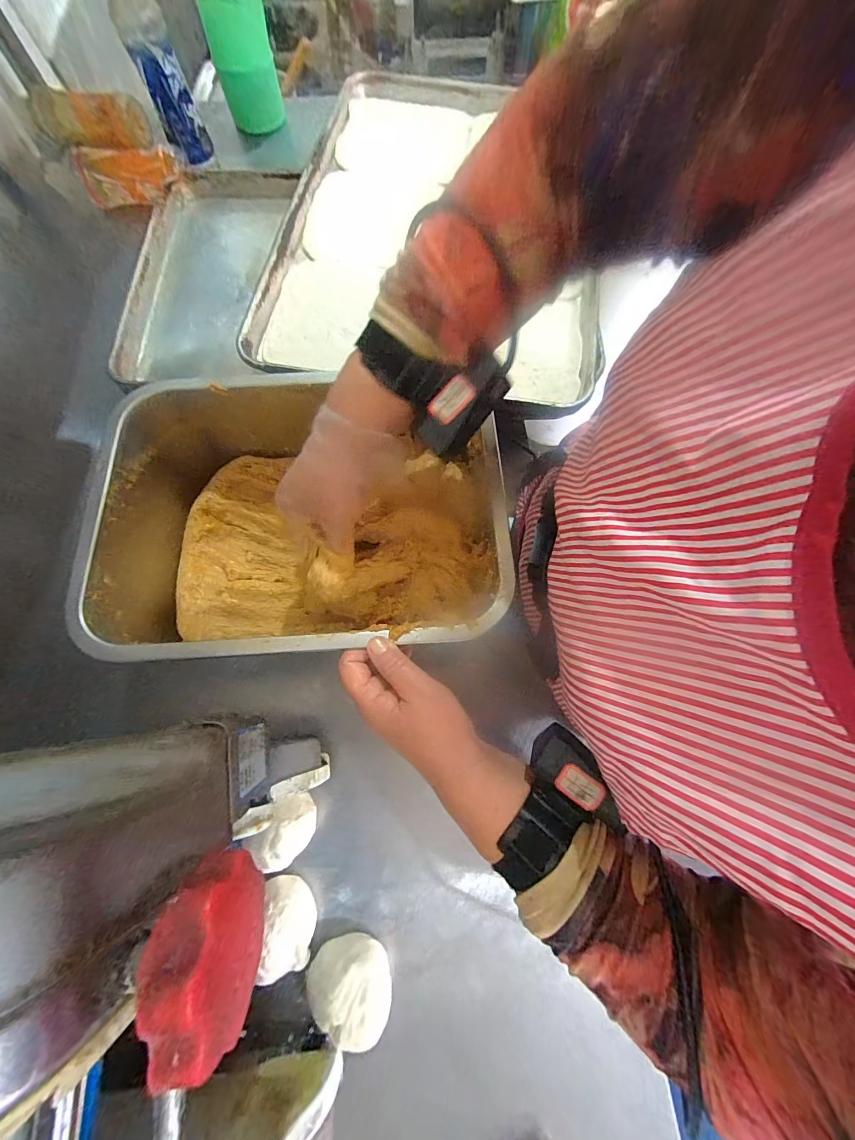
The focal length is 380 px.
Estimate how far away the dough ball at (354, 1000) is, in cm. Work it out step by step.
Edges: (351, 931), (351, 1054)
Actual span ≈ 10.6 cm
Span in the image = 1054 − 931 = 123 px
Depth = focal length × actual span ÷ span in the image = 380 × 10.6 ÷ 123 = 32.7 cm
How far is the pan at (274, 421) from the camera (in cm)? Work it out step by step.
Edges: (76, 544), (508, 519)
Actual span ≈ 42.7 cm
Span in the image = √((508 − 76)² + (544 − 519)²) = 433 px
Depth = focal length × actual span ÷ span in the image = 380 × 42.7 ÷ 433 = 37.5 cm
